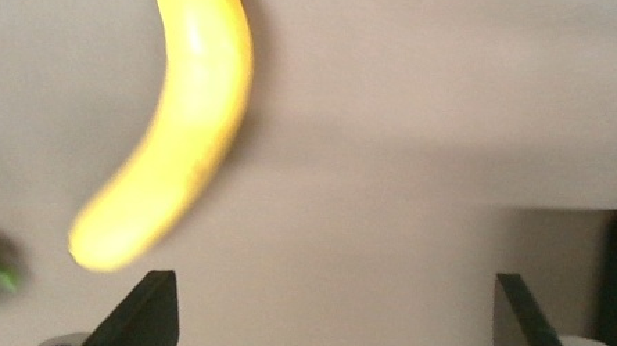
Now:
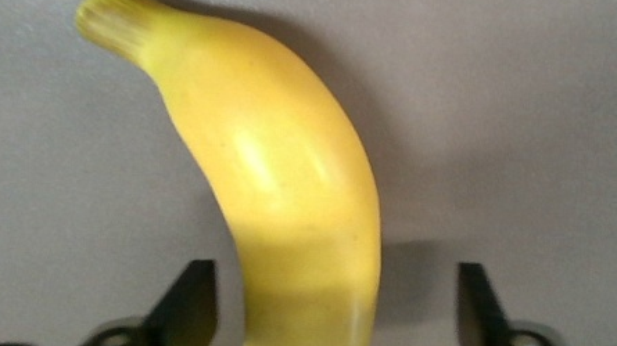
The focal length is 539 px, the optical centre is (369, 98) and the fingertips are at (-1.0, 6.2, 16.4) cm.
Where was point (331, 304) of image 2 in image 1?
[210, 113]
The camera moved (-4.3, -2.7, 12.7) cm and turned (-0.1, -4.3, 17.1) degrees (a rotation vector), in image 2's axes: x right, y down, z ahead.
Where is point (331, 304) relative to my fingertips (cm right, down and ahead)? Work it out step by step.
Same point in image 1: (210, 113)
Lens distortion: small
With the camera's turn undone = (210, 113) rotated by (0.1, 4.3, -17.1) degrees = (264, 151)
Parallax in y = 151 − 304 = -153 px
Pixels from centre = 151 − 98 = 53 px
Depth = (focal length × move down − pixels from centre × move ahead) / parallax = (539 × (-2.7) − 53 × 12.7) / (-153) = (-1455.3 − 673.1) / (-153) = -2128.4 / (-153) = 13.9 cm
Right of the camera = (x − centre x) × depth / focal length = (331 − 369) × 13.9 / 539 = -1.0 cm
Down from the camera = (y − centre y) × depth / focal length = (304 − 98) × 13.9 / 539 = 5.3 cm
Offset = (right, down, depth) − fingertips = (-1.0, 5.3, 13.9) − (-1.0, 6.2, 16.4) = (0.0, -0.9, -2.5) cm
Between the fingers? maybe
